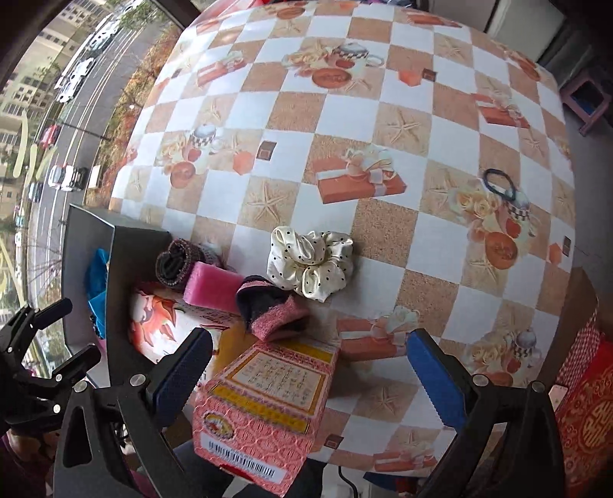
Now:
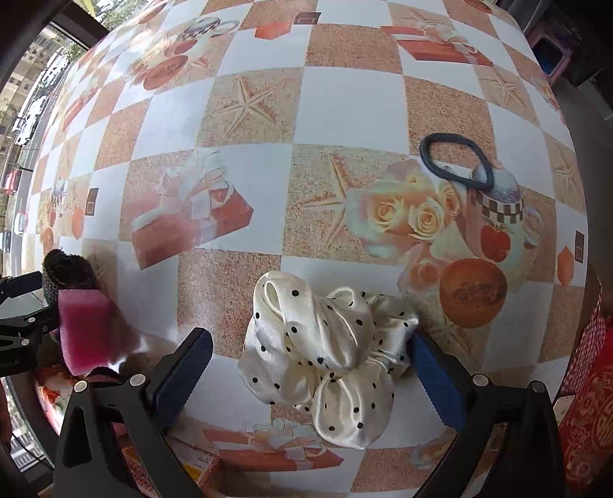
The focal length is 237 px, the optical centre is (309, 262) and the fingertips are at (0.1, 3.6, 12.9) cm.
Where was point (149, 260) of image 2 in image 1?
[334, 199]
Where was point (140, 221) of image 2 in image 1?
[326, 174]
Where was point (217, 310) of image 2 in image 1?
[379, 234]
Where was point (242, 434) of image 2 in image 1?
[369, 321]
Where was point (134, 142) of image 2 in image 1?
[316, 121]
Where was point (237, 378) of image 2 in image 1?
[383, 275]
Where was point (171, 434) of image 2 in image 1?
[307, 329]
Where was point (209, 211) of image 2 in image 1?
[382, 180]
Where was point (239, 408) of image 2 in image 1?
[377, 299]
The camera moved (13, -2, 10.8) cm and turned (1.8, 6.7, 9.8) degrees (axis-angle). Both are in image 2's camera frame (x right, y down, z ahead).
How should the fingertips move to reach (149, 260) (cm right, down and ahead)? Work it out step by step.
Same point in image 1: (334, 199)
Lens distortion: too large to triangulate
Estimated depth ≈ 14.1 cm
Right of the camera ≈ -11.3 cm
Down from the camera ≈ -0.1 cm
Offset = (right, down, depth) - fingertips = (-11.3, -0.1, 14.1) - (0.1, 3.6, 12.9) = (-11.4, -3.7, 1.2) cm
Would closing now pinch that exact spot? no
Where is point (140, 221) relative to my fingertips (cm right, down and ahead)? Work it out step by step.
Same point in image 1: (326, 174)
Lens distortion: too large to triangulate
Estimated depth ≈ 14.2 cm
Right of the camera ≈ -12.6 cm
Down from the camera ≈ -3.0 cm
Offset = (right, down, depth) - fingertips = (-12.6, -3.0, 14.2) - (0.1, 3.6, 12.9) = (-12.7, -6.6, 1.3) cm
Would closing now pinch that exact spot? no
